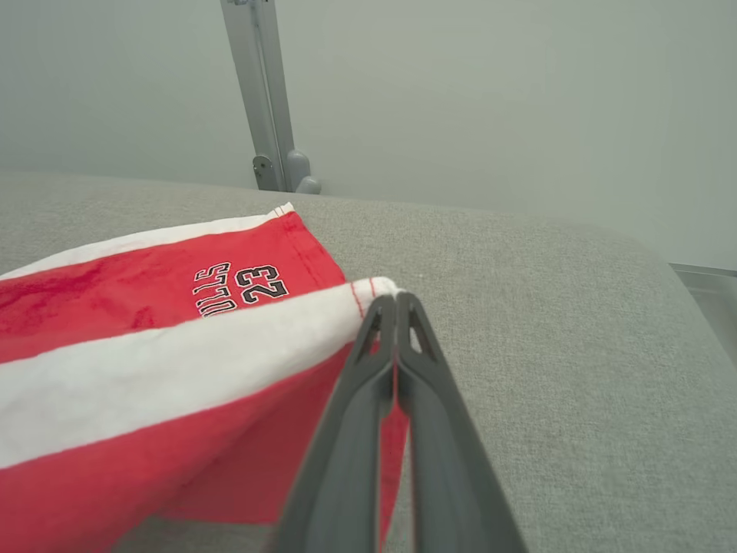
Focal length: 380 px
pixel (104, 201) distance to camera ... 36.7 centimetres
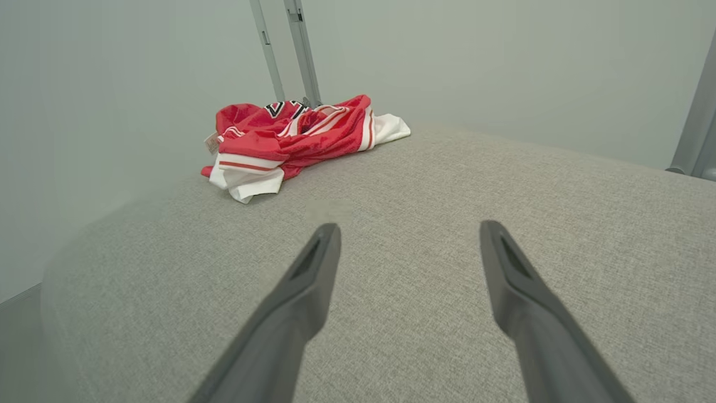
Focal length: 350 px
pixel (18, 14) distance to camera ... 69.8 centimetres
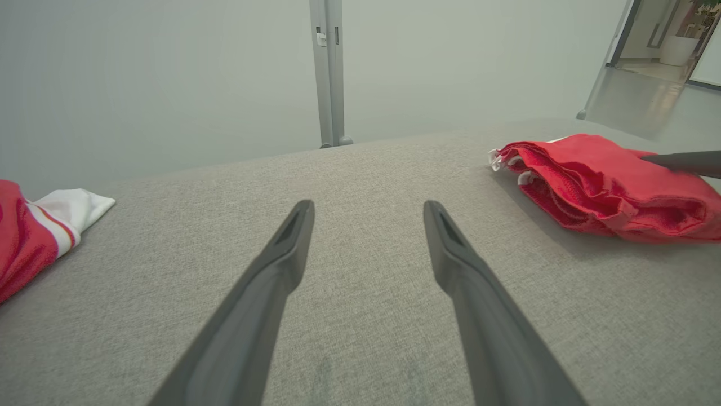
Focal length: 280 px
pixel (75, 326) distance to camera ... 16.5 centimetres
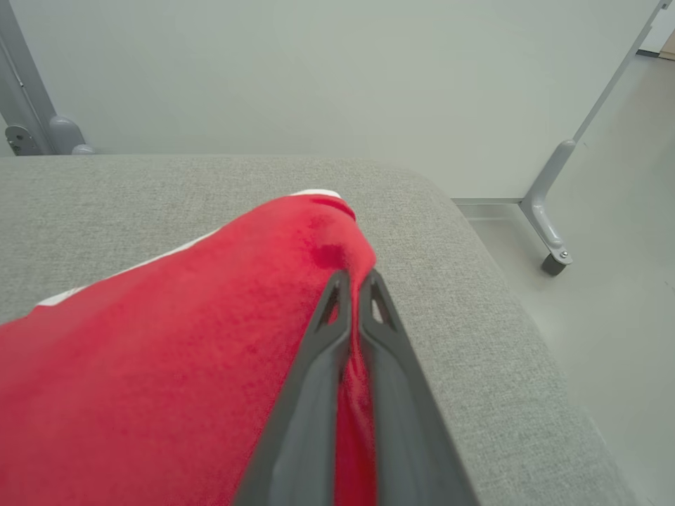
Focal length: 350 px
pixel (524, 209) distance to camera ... 85.9 centimetres
